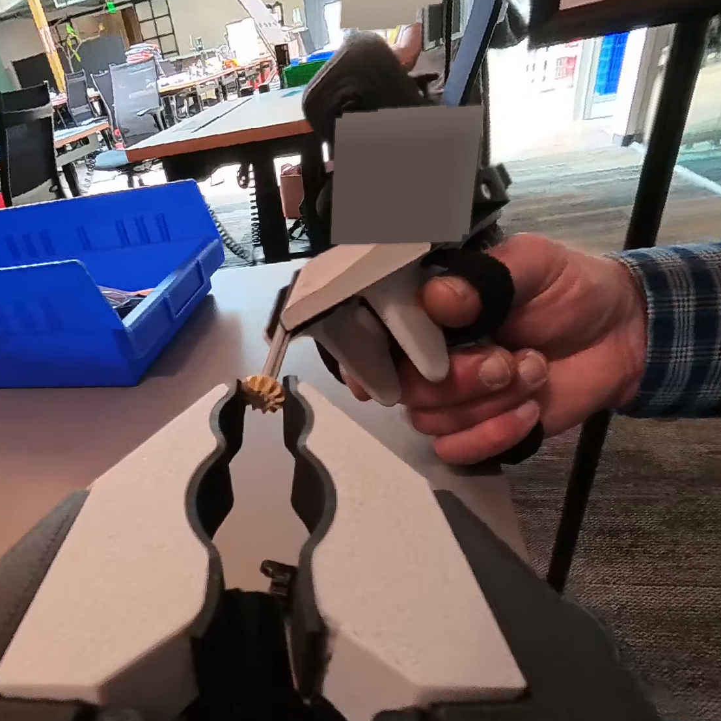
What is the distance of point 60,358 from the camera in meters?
0.37

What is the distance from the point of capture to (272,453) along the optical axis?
299mm

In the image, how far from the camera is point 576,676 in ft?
0.21

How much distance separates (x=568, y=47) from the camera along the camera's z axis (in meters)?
5.10

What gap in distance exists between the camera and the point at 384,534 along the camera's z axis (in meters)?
0.08

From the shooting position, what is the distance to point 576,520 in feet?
2.61

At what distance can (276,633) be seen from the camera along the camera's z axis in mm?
187

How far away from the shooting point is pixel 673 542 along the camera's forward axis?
1.18 meters

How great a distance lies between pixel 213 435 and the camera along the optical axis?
0.344 ft
